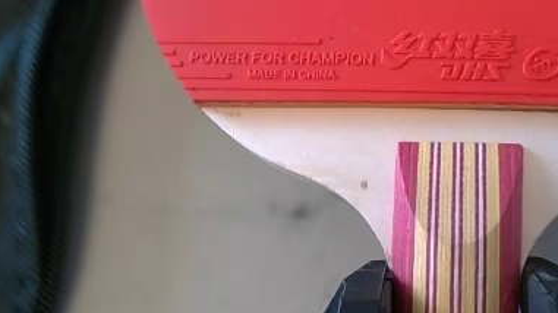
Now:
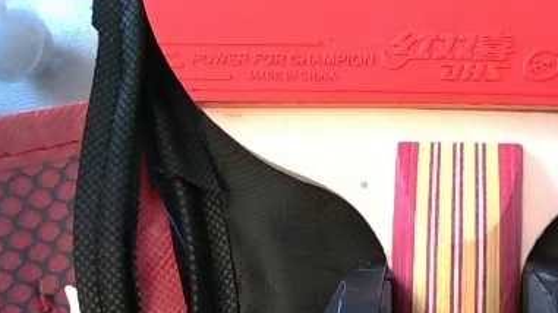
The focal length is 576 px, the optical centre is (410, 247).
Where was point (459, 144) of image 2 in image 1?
moved
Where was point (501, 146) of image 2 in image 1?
moved
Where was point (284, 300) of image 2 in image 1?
out of view
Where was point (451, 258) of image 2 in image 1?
moved
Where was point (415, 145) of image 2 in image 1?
moved
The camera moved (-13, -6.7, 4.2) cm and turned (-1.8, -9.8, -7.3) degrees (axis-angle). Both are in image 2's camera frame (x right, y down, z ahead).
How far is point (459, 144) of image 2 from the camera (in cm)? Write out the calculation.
In image 1: it moved, so can't triangulate
Depth by eye ≈ 12.0 cm
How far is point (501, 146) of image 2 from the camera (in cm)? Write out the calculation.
In image 1: it moved, so can't triangulate
Depth by eye ≈ 11.9 cm
